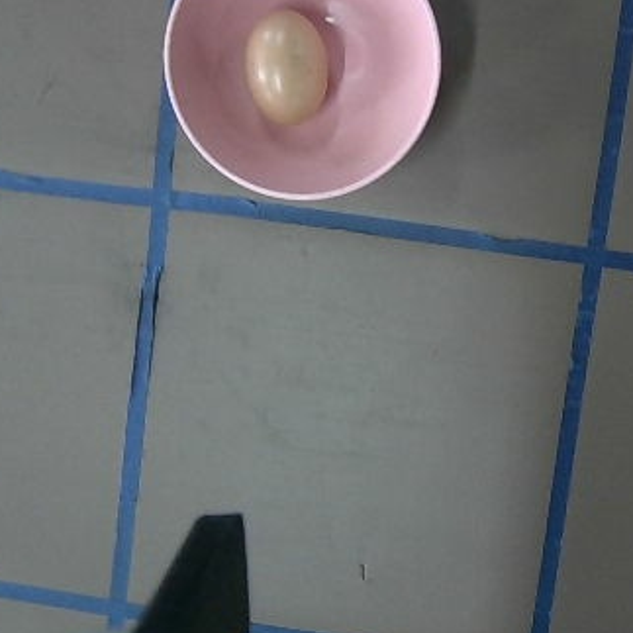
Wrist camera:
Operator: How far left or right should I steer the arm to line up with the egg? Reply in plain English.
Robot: About 9.3 cm left.
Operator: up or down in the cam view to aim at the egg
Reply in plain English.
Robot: I'd say up.
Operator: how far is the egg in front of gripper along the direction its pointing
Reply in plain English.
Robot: 31.1 cm from the fingertips.
